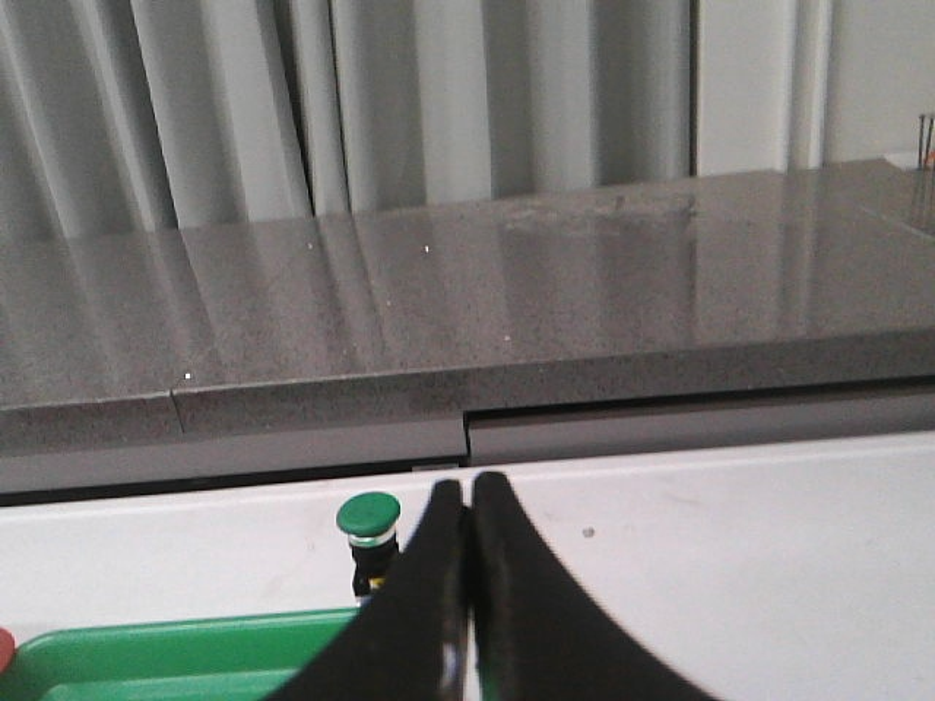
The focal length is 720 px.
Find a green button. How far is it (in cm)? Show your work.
Location: (368, 514)
Opposite edges: (338, 514), (399, 514)
Apparent size = 399 − 338 = 61 px
Physical size ≈ 3.7 cm
Distance = focal length × physical size / apparent size = 720 × 3.7 / 61 = 43.7 cm
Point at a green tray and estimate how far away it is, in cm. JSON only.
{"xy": [222, 657], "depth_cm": 42.5}
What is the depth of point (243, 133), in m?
1.12
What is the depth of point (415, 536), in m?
0.09
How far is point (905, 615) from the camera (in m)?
0.41
